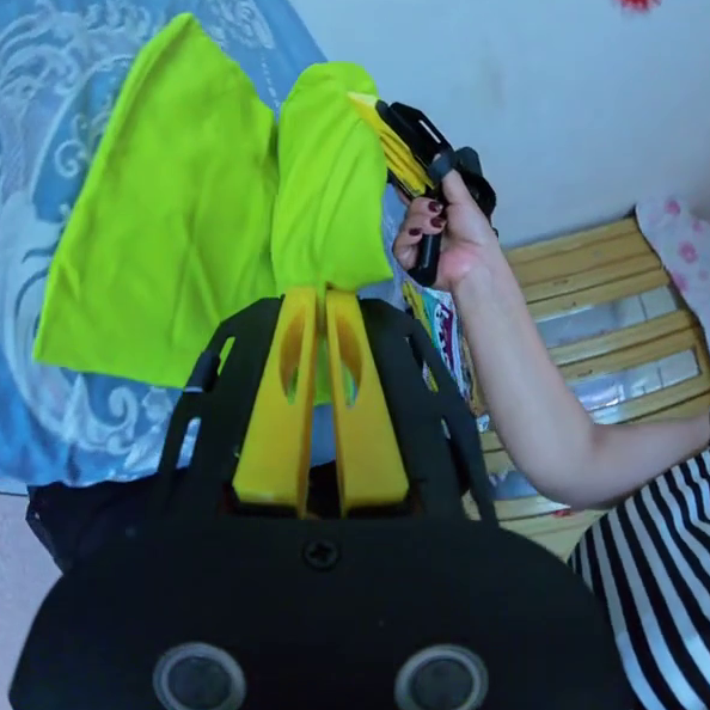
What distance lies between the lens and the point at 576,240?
1747 millimetres

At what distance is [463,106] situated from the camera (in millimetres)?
959

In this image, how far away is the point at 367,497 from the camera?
6.7cm

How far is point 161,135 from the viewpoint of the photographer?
0.188m

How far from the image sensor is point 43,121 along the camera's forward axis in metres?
0.112

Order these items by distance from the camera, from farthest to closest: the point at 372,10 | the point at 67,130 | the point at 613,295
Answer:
1. the point at 613,295
2. the point at 372,10
3. the point at 67,130

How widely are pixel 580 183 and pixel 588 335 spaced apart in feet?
2.733

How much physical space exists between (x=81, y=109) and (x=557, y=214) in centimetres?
211.6

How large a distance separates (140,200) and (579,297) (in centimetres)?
211.6

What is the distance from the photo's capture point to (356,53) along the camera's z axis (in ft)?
2.404

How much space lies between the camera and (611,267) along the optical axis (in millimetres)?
1631

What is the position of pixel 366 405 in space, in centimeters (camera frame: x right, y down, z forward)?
(0.3, 1.3, 8.3)

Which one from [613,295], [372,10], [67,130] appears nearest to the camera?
[67,130]

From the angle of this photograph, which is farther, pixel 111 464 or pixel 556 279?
pixel 556 279

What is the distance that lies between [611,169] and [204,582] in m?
2.038

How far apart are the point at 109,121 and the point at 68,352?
176mm

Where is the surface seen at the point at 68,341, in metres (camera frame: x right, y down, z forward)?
(-0.145, -0.001, 0.132)

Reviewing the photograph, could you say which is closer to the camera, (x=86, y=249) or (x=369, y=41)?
(x=86, y=249)

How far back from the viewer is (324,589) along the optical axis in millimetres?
48

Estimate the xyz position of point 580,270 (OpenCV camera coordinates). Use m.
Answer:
(1.356, -0.445, 1.714)

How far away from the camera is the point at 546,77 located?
2.667 feet

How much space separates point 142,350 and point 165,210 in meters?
0.098

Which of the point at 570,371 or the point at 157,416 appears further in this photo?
the point at 570,371
